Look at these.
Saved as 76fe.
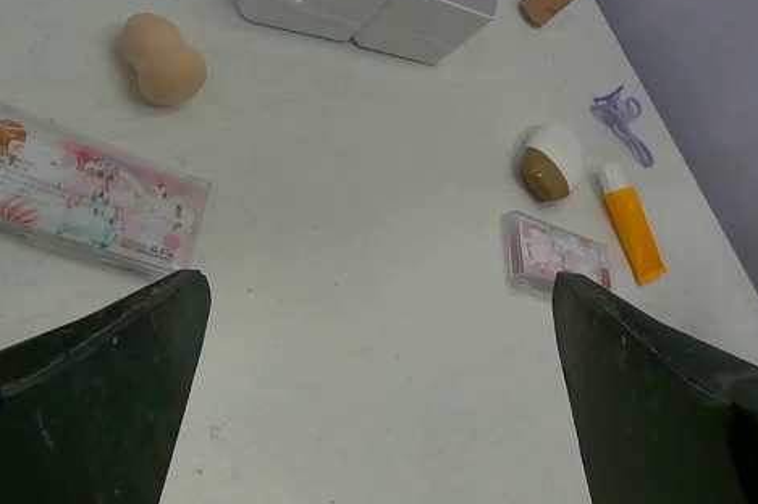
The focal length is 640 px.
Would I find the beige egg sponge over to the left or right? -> left
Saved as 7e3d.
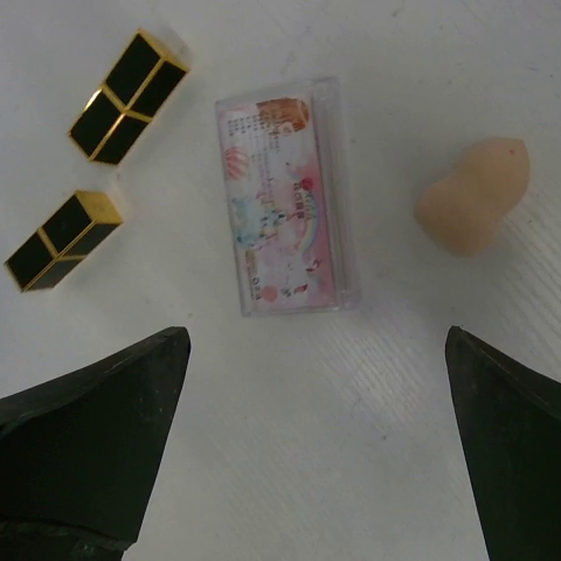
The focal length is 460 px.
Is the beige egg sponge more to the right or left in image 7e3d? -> right
